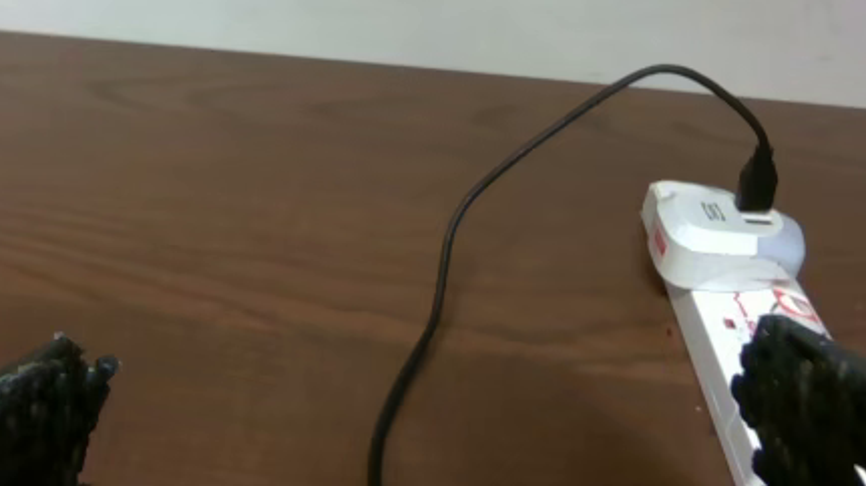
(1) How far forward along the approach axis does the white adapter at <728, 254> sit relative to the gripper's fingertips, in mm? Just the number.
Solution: 195
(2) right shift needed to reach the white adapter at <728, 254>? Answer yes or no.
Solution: yes
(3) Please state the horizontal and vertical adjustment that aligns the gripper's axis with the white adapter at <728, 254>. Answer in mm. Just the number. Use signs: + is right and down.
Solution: (158, 103)
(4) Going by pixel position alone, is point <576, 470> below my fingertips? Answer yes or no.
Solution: yes
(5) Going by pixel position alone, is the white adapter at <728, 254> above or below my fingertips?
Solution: above
